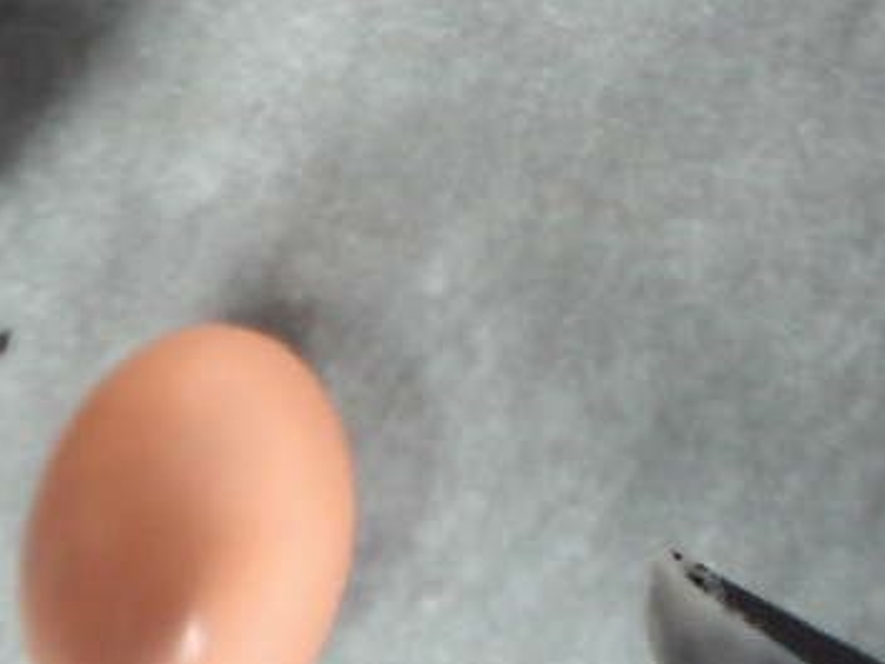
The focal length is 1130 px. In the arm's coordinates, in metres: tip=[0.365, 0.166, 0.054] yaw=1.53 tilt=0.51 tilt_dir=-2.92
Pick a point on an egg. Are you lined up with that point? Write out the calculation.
Egg: pixel (189, 549)
Spot straight below the gripper: (286, 571)
Error right in the image: about -0.012 m
Error up in the image: about 0.004 m
Image right, in the arm's axes = (cos(yaw), sin(yaw)) = (cos(1.53), sin(1.53)) = (0.041, 0.999)
Image up, in the arm's axes = (-sin(yaw), cos(yaw)) = (-0.999, 0.041)
Move = error right * image right + error up * image up = -0.012 * (0.041, 0.999) + 0.004 * (-0.999, 0.041) = (-0.004, -0.012) m
Goal = tip + move = (0.365, 0.166) + (-0.004, -0.012) = (0.361, 0.154) m
Distance to move = sqrt((-0.004)^2 + (-0.012)^2) = 0.013 m
Lined up (within 0.02 m)? 0.013 < 0.02, so yes
